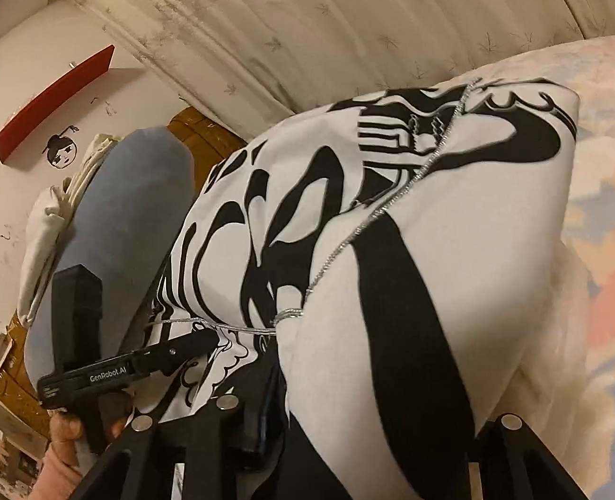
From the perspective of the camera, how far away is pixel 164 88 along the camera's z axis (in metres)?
1.416

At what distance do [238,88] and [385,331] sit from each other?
4.395 feet

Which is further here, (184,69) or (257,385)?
(184,69)

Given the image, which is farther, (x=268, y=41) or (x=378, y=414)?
(x=268, y=41)

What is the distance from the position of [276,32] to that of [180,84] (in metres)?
0.625

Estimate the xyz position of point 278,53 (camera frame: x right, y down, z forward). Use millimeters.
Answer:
(-117, -750, 934)

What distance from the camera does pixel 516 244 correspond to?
0.180 feet

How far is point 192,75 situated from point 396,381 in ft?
4.957

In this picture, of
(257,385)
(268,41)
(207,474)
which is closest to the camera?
(207,474)

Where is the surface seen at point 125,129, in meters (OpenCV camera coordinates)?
(-1.099, -0.746, 1.412)

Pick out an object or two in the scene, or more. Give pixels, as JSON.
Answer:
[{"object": "cream folded garment", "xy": [566, 369]}]

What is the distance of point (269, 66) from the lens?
992mm

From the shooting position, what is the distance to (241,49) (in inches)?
38.15

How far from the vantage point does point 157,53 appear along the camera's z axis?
1.083 m

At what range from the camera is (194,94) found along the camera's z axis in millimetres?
1242

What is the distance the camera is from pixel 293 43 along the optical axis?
0.879m

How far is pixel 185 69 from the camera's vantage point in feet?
3.698

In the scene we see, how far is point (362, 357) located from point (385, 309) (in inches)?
0.48
